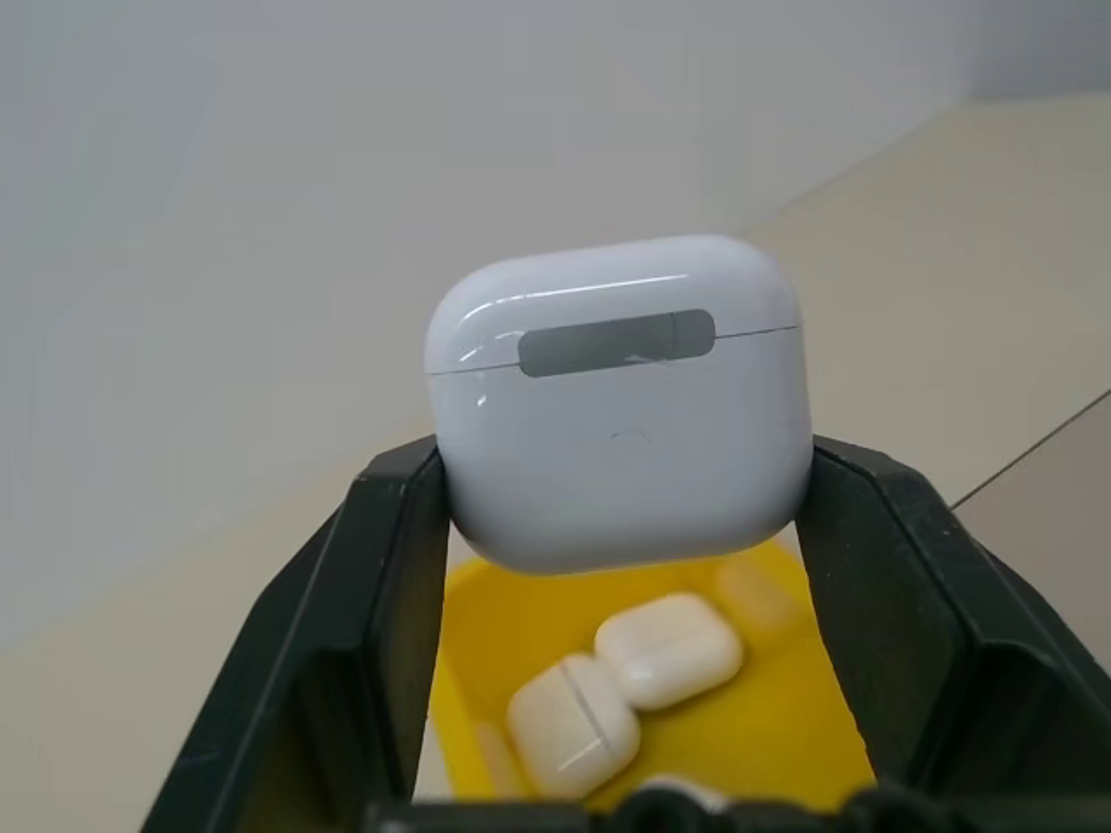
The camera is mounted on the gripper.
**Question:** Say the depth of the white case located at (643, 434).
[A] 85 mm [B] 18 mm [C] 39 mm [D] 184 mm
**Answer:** A

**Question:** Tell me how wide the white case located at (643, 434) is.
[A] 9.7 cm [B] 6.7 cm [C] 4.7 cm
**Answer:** C

